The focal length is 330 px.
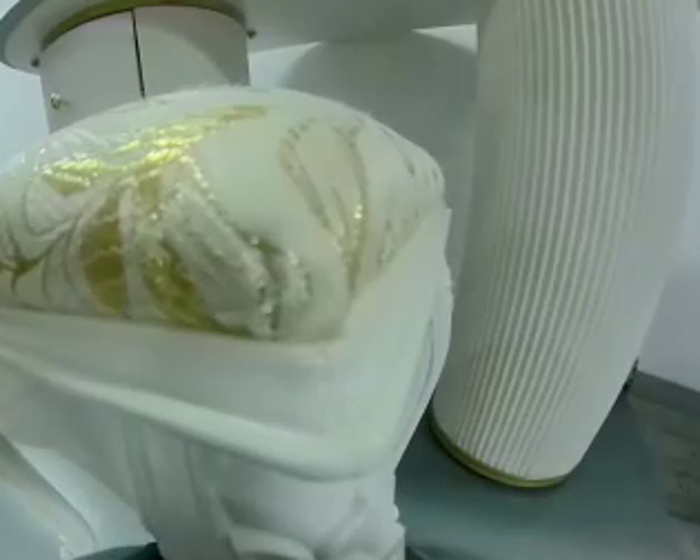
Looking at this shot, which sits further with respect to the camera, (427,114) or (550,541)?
(427,114)

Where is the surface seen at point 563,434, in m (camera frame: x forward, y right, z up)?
(0.422, 0.313, -0.194)

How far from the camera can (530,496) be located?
0.449 meters

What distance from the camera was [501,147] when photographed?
0.430m

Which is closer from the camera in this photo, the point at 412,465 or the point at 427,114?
the point at 412,465

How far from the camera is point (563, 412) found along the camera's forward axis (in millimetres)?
414

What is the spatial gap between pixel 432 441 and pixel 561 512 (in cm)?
24.6

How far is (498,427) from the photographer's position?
45.9cm

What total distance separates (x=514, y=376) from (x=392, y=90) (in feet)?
2.300

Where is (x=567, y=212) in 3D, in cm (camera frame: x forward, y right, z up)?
(36.5, 23.7, 8.3)

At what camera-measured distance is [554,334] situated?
39.8cm

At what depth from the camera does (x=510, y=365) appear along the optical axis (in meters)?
0.437

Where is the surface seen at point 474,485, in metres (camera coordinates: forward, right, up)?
(0.465, 0.212, -0.307)

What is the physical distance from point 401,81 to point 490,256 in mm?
569

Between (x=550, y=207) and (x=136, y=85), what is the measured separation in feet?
1.899

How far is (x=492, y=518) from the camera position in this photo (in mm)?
409

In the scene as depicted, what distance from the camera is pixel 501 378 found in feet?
1.468

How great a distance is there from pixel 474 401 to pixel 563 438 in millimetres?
141

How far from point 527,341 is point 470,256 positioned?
0.141 meters

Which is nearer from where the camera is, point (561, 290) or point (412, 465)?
point (561, 290)

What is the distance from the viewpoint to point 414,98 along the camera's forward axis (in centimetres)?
81.3
